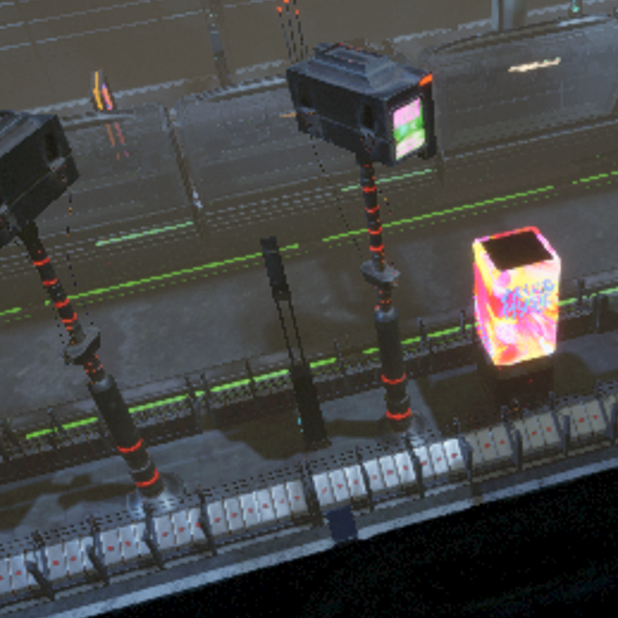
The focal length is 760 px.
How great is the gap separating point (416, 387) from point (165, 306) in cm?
1058

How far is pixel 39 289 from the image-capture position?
2683 centimetres

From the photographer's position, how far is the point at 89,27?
38821 mm

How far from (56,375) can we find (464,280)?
1359cm

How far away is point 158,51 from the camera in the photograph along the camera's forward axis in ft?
132

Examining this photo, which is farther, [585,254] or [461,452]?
[585,254]

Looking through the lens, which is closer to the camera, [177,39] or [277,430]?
[277,430]

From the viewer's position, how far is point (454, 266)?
26233mm

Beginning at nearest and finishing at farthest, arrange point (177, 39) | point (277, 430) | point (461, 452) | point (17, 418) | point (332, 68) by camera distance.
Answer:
point (332, 68), point (461, 452), point (277, 430), point (17, 418), point (177, 39)

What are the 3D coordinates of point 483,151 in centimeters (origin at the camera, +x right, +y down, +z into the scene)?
(610, -538, 2609)

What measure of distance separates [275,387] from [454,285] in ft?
26.2

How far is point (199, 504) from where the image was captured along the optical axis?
17601 mm

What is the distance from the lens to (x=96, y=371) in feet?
53.6

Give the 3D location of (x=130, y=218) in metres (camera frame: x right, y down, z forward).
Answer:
(-5.63, -2.86, 25.61)

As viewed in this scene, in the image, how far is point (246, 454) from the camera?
19.6 meters

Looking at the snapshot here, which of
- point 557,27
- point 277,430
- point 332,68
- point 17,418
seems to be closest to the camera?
point 332,68

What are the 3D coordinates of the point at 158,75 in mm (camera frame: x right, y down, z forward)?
(-7442, -11864, 40822)

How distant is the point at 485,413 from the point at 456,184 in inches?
415

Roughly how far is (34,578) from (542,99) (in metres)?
23.1

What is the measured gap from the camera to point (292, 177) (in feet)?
90.8

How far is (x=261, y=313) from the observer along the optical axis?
25.9 m

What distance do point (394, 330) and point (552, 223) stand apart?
13.0m

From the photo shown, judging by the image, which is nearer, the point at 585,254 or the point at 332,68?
the point at 332,68
